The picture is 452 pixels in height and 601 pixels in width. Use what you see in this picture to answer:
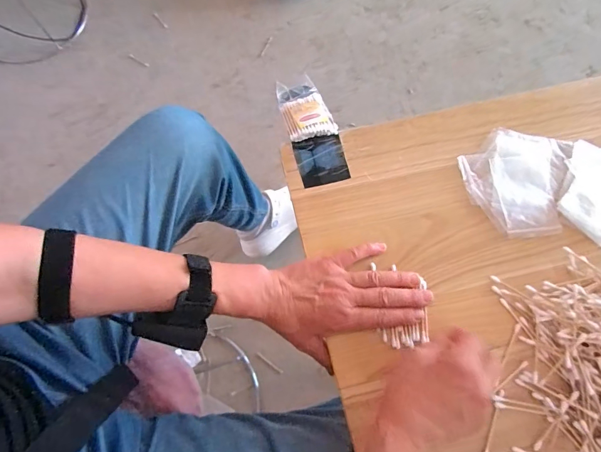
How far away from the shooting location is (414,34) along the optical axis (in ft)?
3.872

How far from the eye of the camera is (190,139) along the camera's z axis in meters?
0.461

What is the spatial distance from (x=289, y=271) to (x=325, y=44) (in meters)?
0.953

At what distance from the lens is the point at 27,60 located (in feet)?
3.670

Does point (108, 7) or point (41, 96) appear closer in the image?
point (41, 96)

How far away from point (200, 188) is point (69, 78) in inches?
34.55

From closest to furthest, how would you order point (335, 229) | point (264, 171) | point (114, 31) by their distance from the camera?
point (335, 229) → point (264, 171) → point (114, 31)

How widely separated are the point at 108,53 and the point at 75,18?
180 millimetres

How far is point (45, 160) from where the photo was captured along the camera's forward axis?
104.6cm

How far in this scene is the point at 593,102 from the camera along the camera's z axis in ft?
1.616

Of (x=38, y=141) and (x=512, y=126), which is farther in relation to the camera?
(x=38, y=141)

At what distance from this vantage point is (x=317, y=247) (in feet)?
1.438

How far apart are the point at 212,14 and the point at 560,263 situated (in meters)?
1.162

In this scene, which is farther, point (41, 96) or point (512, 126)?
point (41, 96)

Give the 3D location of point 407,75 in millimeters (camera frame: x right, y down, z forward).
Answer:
(320, -453, 1099)

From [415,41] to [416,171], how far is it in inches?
35.79

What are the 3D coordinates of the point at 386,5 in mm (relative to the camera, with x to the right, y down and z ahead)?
(281, -715, 1177)

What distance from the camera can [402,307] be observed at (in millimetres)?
402

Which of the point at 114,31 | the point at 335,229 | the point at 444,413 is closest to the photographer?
the point at 444,413

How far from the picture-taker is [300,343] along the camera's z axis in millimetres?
407

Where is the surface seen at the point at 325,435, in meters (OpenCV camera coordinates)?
(0.027, 0.221, 0.409)

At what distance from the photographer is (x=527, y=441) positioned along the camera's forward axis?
14.84 inches

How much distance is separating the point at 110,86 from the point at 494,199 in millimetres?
1078
